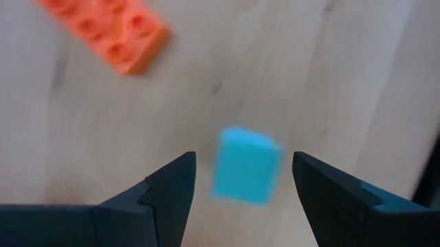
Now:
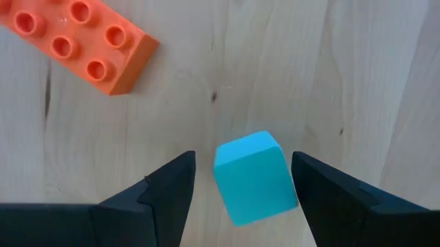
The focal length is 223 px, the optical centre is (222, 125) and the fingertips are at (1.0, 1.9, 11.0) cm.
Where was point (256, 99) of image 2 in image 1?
[253, 94]
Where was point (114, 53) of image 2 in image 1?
[133, 39]
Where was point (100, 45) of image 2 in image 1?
[122, 30]
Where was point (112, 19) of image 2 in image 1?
[138, 8]
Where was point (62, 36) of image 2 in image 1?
[91, 17]
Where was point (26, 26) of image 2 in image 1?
[56, 4]
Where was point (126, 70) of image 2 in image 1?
[142, 55]
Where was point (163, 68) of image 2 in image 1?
[172, 57]
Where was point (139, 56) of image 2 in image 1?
[155, 44]
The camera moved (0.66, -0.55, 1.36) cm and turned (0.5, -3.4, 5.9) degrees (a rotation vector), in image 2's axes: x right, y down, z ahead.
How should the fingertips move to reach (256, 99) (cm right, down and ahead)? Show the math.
Same point in image 1: (253, 94)
Lens distortion: small
With the camera's turn undone = (253, 94) rotated by (-0.5, 3.4, -5.9) degrees = (263, 92)
Parallax in x = 263 - 256 = 7 px, too small to triangulate
Depth: about 12.8 cm
Right of the camera = (x - centre x) * depth / focal length = (256 - 222) * 12.8 / 223 = 2.0 cm
Down from the camera = (y - centre y) * depth / focal length = (99 - 125) * 12.8 / 223 = -1.5 cm
From the fingertips = (right, down, depth) - fingertips = (2.0, -1.5, 12.8) - (1.0, 1.9, 11.0) = (1.0, -3.4, 1.8) cm
If I closed now, would that point be between the fingertips? no
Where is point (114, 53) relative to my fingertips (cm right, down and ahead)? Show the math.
Same point in image 1: (133, 39)
Lens distortion: small
With the camera's turn undone = (133, 39) rotated by (-0.5, 3.4, -5.9) degrees = (140, 52)
Parallax in x = 140 - 114 = 26 px
Pixels from centre = 140 - 222 = -82 px
Depth = (focal length * move right - pixels from centre * move ahead) / parallax = (223 * 0.66 - (-82) * 1.36) / 26 = (147.18 - (-111.52)) / 26 = 258.7 / 26 = 9.9 cm
Right of the camera = (x - centre x) * depth / focal length = (114 - 222) * 9.9 / 223 = -4.8 cm
Down from the camera = (y - centre y) * depth / focal length = (53 - 125) * 9.9 / 223 = -3.2 cm
From the fingertips = (right, down, depth) - fingertips = (-4.8, -3.2, 9.9) - (1.0, 1.9, 11.0) = (-5.8, -5.1, -1.1) cm
If I closed now, would that point be between the fingertips? no
